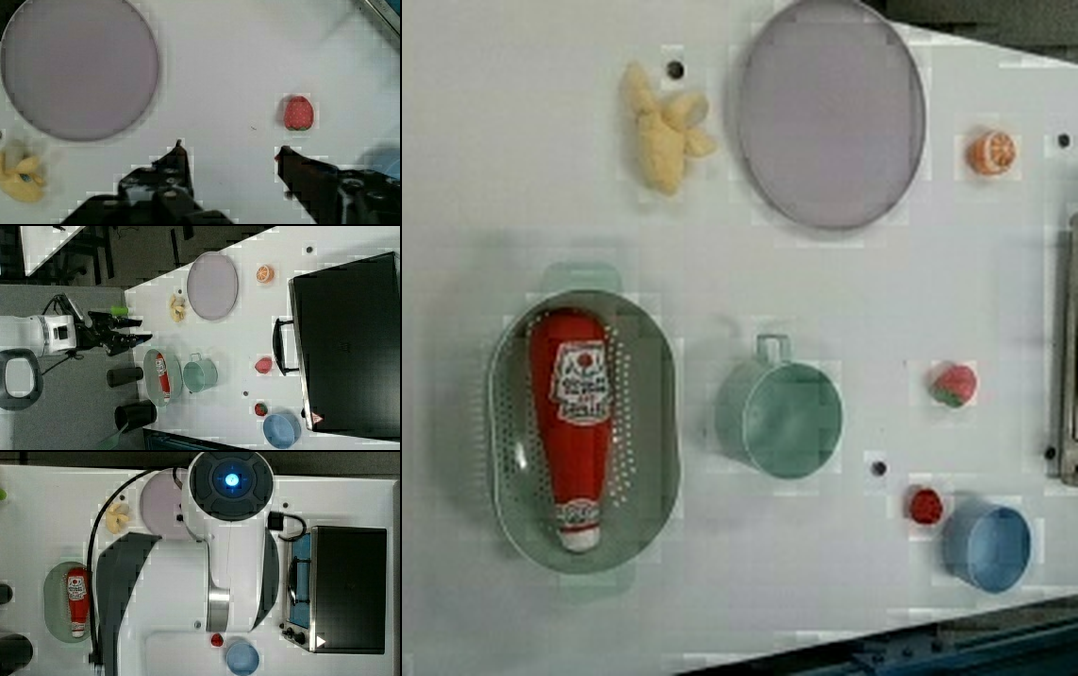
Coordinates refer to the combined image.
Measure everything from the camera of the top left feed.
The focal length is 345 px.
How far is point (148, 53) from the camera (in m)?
0.542
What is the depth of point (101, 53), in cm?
52.8
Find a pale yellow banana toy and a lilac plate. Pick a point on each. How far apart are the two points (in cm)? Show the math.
Pale yellow banana toy: at (15, 171), depth ≈ 52.7 cm
Lilac plate: at (78, 60), depth ≈ 52.5 cm
Gap in the image plane ≈ 19.4 cm
Depth gap = 52.7 − 52.5 = 0.2 cm
Total distance = √(gap in the image plane² + depth gap²) = √(19.4² + 0.2²) = 19.4 cm
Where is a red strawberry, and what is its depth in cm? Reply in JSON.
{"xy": [298, 113], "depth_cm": 53.9}
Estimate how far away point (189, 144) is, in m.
0.549
